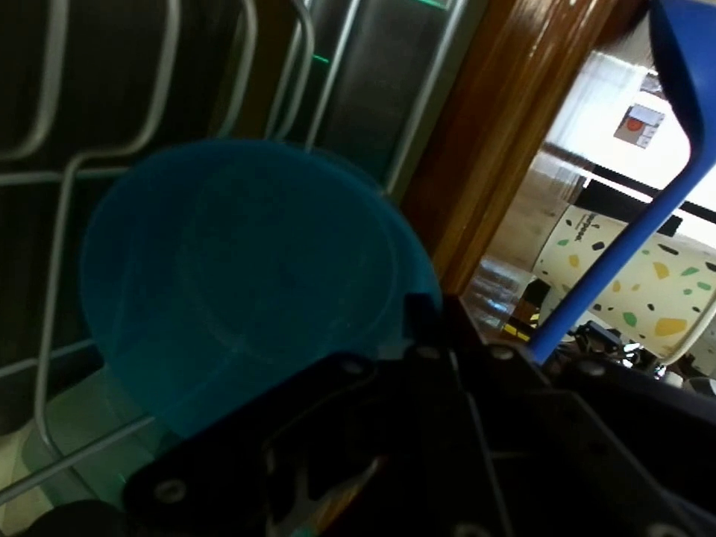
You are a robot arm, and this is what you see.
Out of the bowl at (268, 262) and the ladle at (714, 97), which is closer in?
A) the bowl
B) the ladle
A)

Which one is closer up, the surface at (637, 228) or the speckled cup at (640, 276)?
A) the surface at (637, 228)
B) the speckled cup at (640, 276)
A)

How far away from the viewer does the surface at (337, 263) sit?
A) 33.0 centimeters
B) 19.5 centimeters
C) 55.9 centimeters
B)

